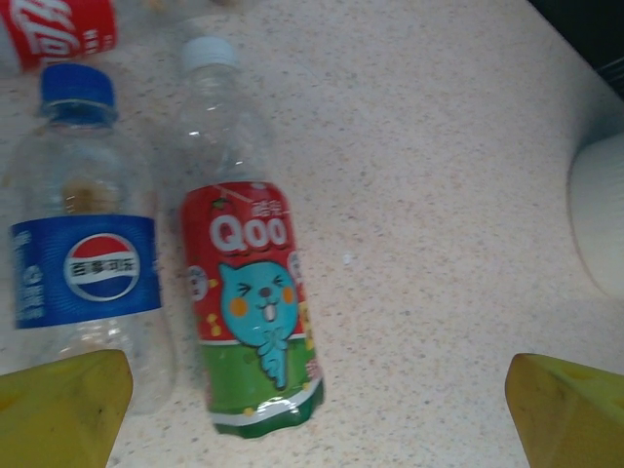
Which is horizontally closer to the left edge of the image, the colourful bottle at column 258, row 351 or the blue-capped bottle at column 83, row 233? The blue-capped bottle.
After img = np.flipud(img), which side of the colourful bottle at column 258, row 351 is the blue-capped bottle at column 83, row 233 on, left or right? Left.
